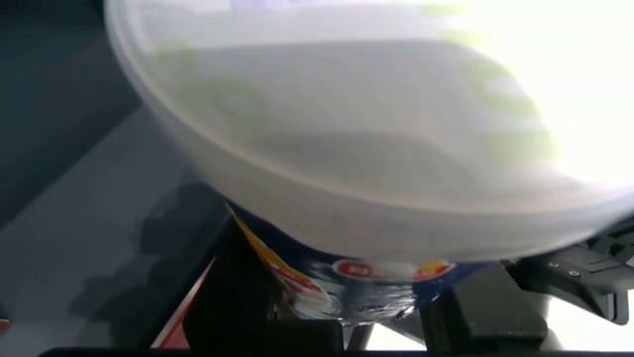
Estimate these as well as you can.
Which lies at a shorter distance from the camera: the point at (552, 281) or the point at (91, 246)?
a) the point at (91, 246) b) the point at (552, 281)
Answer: a) the point at (91, 246)
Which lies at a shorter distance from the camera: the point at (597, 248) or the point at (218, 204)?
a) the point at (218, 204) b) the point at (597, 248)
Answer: a) the point at (218, 204)
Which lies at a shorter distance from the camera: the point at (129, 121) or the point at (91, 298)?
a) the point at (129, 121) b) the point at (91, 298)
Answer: b) the point at (91, 298)
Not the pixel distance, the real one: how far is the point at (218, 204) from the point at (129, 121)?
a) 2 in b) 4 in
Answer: b) 4 in
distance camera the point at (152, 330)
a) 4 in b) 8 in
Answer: b) 8 in
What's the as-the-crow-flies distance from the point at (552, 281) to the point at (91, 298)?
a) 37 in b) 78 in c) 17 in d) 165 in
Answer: c) 17 in
